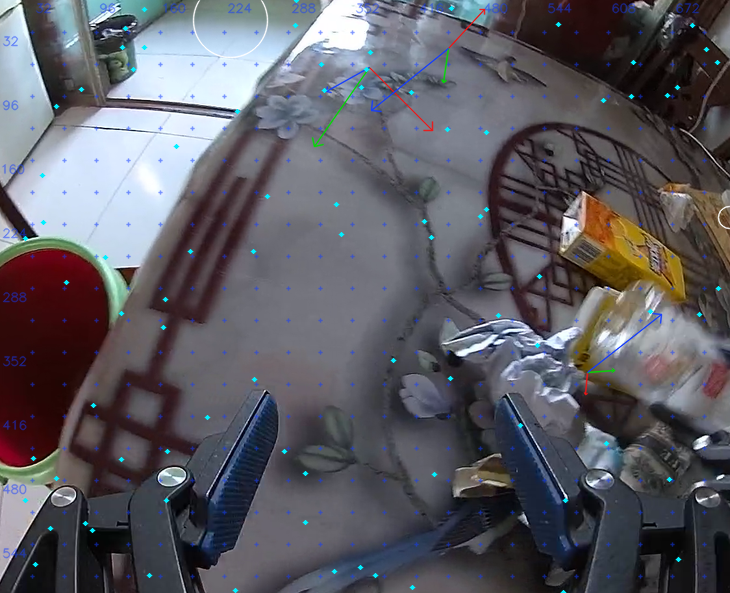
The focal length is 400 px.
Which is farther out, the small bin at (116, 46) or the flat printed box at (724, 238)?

the small bin

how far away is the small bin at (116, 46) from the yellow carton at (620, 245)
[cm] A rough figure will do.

192 cm

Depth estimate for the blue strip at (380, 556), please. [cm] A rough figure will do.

19 cm

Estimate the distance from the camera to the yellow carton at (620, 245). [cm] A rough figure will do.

29 cm

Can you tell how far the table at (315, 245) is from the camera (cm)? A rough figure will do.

28 cm

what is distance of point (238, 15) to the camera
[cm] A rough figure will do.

179 cm

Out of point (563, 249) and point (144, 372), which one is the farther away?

point (563, 249)

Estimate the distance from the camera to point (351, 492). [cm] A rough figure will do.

21 cm

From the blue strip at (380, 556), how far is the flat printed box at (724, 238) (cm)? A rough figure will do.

61 cm

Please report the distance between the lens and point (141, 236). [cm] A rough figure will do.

108 cm

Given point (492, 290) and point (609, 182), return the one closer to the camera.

point (492, 290)

